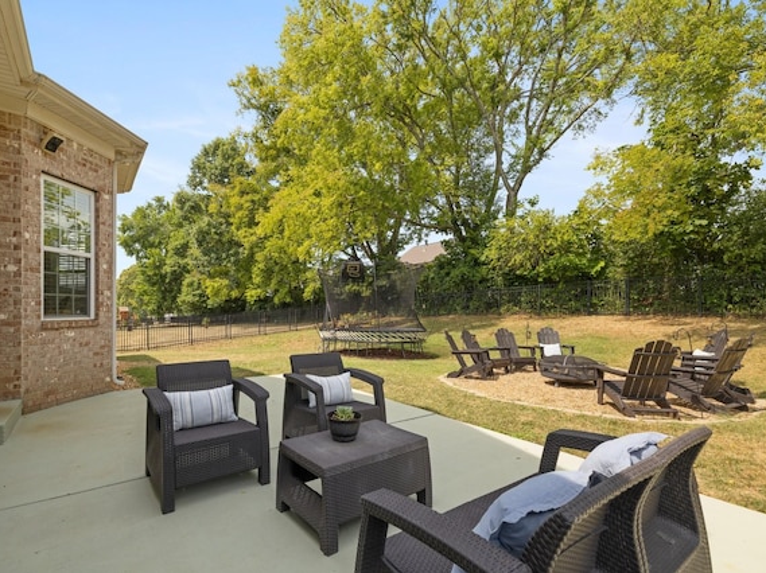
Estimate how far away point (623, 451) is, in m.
1.474
